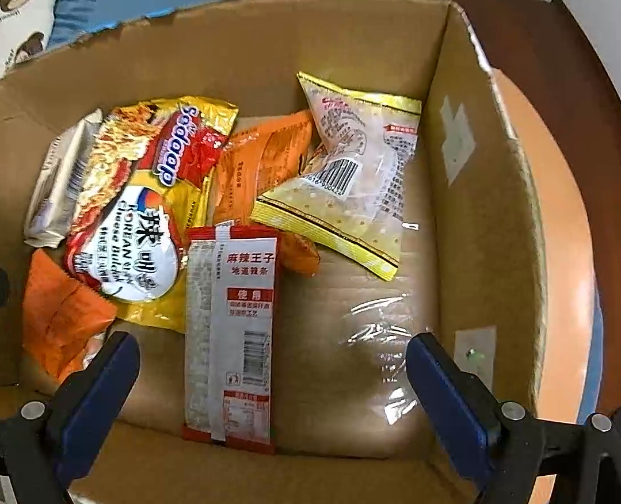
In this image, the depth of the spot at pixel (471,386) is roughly 84 mm.
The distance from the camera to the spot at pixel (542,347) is 102 mm.
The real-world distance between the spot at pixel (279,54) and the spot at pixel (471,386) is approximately 202 mm.
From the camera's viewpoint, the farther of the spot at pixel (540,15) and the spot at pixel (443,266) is the spot at pixel (540,15).
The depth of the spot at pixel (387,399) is 195 mm.
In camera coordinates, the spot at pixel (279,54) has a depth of 195 mm.
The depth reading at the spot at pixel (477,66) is 138 mm.
